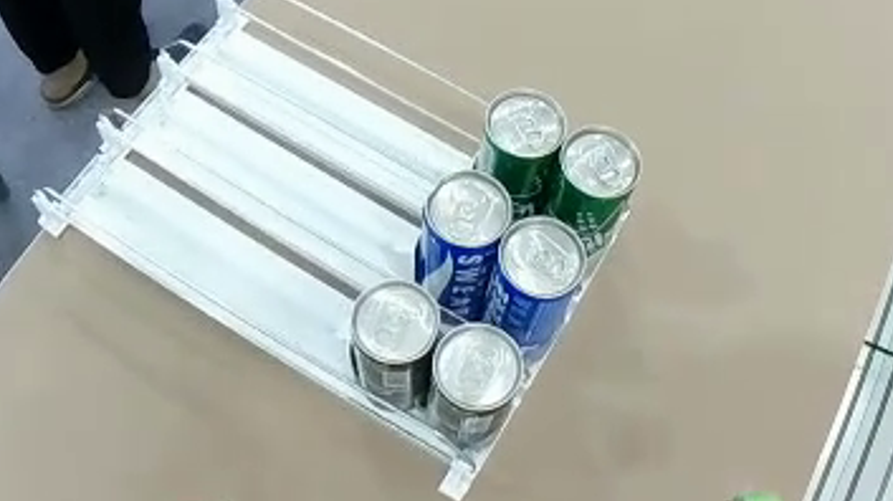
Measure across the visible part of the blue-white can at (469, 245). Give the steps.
Physical size ≈ 4.5 cm
Edge pixels: (423, 232), (496, 253)
Size in the image = √((496 − 423)² + (253 − 232)²) = 76 px
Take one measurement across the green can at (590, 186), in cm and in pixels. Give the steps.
Physical size ≈ 4.5 cm
Edge pixels: (559, 171), (625, 204)
Size in the image = √((625 − 559)² + (204 − 171)²) = 74 px
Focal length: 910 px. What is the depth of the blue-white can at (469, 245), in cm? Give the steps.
Distance from the camera = focal length × physical size / size in the image = 910 × 4.5 / 76 = 53.9 cm
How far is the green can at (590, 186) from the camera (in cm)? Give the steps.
Distance from the camera = focal length × physical size / size in the image = 910 × 4.5 / 74 = 55.3 cm
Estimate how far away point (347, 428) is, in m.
0.612
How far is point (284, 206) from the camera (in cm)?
67.4
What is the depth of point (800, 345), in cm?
67.7
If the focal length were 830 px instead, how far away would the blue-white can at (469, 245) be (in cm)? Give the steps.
Distance from the camera = focal length × physical size / size in the image = 830 × 4.5 / 76 = 49.1 cm
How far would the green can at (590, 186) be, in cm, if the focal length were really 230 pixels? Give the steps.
Distance from the camera = focal length × physical size / size in the image = 230 × 4.5 / 74 = 14.0 cm
